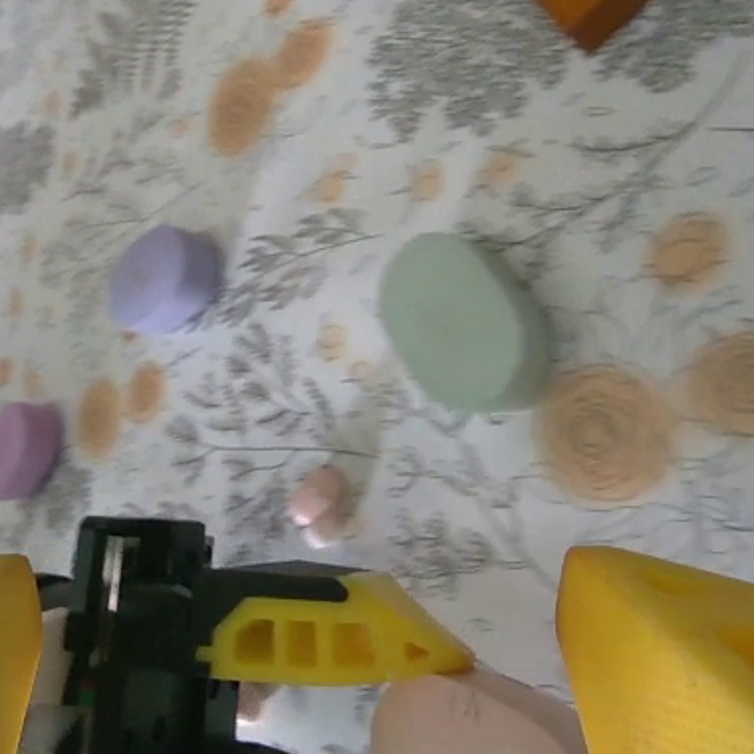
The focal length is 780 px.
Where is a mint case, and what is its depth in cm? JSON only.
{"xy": [463, 320], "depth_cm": 22.7}
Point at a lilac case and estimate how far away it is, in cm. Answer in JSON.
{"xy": [167, 280], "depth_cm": 33.4}
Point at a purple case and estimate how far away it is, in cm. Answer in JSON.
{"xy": [16, 449], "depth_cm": 40.4}
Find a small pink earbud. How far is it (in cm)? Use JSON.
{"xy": [322, 499], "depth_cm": 27.3}
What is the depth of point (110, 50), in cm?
45.9
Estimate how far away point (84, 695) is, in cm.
19.5
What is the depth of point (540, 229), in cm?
24.3
